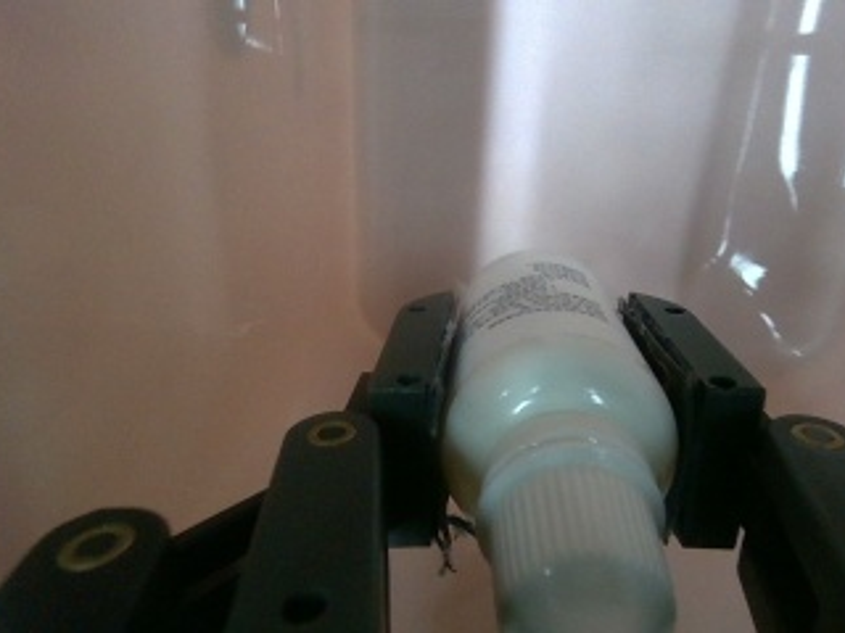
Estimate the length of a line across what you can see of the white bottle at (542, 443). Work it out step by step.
Physical span ≈ 3.0 cm
Edge pixels: (442, 443), (674, 443)
Span in the image = 674 − 442 = 232 px
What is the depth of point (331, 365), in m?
0.181
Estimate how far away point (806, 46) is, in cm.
13.9
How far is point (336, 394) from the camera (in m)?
0.185
